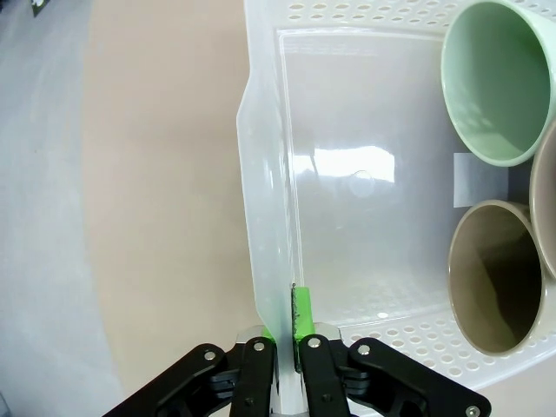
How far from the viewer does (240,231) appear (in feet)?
0.771

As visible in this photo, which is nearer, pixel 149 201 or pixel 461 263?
pixel 461 263

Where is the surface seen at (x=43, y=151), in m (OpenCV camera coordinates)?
(-0.246, -0.064, 0.261)

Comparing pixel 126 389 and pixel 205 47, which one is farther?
pixel 126 389

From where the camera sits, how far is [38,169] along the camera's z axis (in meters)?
0.266

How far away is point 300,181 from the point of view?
0.205 meters

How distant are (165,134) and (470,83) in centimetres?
22.2

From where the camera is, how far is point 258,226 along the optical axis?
0.346 ft

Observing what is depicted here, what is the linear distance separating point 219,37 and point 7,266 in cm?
39.7

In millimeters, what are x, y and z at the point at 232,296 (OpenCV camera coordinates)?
(-36, 67, 246)

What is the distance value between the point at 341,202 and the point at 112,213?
0.639ft

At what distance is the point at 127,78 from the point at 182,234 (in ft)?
0.468

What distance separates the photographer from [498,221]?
171 millimetres

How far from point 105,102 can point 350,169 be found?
0.214m

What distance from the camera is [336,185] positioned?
20.5 centimetres

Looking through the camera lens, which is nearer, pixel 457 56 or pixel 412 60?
pixel 457 56

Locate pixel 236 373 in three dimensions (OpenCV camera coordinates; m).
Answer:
(-0.014, 0.054, 0.096)

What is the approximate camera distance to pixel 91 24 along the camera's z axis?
228 mm

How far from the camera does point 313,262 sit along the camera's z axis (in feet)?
0.702

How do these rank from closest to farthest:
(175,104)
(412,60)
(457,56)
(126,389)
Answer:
(457,56)
(412,60)
(175,104)
(126,389)

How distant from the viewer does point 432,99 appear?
0.192 m

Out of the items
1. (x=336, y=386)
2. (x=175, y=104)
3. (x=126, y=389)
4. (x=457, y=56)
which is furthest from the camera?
(x=126, y=389)

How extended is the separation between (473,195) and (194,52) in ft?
0.774
